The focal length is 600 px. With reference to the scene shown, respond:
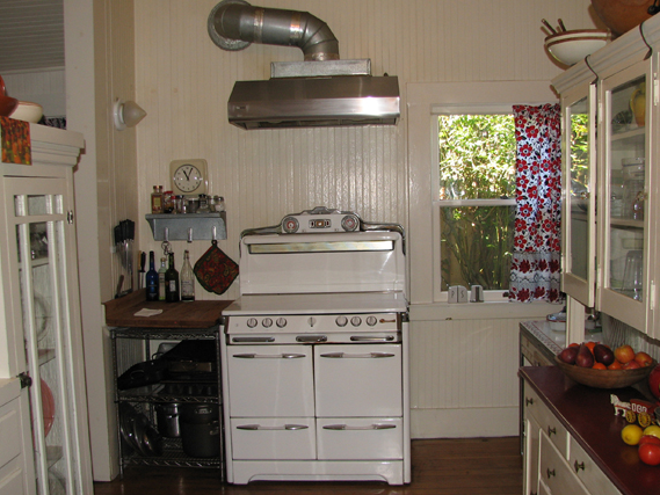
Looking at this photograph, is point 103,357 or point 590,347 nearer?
point 590,347

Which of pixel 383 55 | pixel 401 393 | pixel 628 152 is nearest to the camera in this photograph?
pixel 628 152

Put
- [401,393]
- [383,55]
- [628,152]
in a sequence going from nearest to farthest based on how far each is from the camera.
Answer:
[628,152], [401,393], [383,55]

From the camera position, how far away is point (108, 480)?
323 cm

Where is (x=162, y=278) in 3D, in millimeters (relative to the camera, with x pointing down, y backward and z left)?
(197, -3760, 1048)

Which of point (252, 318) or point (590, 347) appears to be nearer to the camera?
point (590, 347)

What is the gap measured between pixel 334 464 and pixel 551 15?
2852 mm

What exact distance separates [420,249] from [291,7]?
166 cm

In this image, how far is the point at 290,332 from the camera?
10.0ft

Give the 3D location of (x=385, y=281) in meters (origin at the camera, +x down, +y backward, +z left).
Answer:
(0.20, -3.55, -0.33)

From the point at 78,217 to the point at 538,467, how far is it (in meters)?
2.48

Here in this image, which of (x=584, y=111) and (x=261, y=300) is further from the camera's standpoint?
(x=261, y=300)

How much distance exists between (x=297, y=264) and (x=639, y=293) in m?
2.06

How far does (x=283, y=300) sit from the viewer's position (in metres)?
3.35

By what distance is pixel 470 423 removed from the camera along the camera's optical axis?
12.3 feet

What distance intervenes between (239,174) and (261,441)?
1.61 metres

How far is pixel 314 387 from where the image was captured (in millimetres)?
3055

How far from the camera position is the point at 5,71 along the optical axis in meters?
4.27

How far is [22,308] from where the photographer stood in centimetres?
192

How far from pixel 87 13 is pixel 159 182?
1058 mm

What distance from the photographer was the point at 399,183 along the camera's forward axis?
3705mm

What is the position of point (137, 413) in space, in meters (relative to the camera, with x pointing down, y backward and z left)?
(0.98, -3.52, 1.13)

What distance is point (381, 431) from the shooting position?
3.06m
